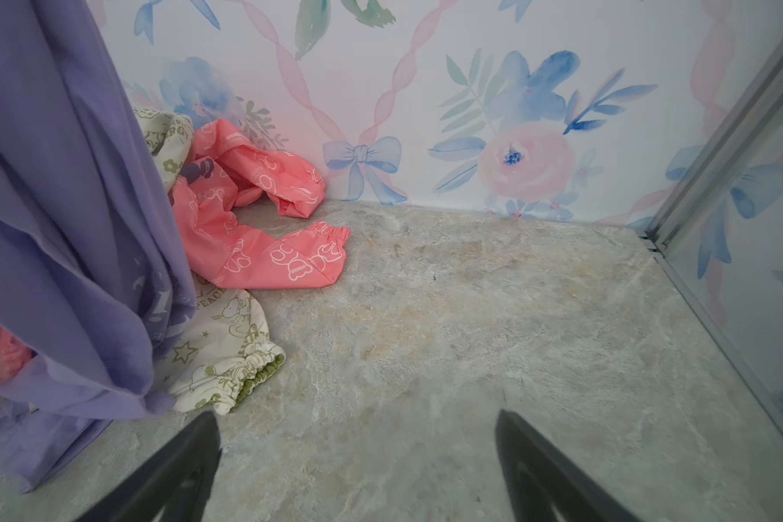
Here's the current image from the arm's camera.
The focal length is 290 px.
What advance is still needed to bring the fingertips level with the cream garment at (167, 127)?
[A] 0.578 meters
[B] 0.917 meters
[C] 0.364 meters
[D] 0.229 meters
[C] 0.364 meters

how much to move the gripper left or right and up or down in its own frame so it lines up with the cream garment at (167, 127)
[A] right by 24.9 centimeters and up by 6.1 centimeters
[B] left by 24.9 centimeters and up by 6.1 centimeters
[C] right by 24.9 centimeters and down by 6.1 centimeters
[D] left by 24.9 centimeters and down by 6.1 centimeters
[B] left by 24.9 centimeters and up by 6.1 centimeters

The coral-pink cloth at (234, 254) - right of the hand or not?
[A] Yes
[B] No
[B] No

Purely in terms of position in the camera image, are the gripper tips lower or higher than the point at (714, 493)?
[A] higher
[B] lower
[A] higher

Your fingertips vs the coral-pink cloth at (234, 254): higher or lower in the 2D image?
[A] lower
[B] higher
[A] lower

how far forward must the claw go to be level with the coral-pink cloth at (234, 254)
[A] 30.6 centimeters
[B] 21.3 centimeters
[A] 30.6 centimeters

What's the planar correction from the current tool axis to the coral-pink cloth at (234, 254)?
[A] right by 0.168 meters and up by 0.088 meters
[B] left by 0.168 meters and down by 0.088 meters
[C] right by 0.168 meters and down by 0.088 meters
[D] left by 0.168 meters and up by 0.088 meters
[B] left by 0.168 meters and down by 0.088 meters

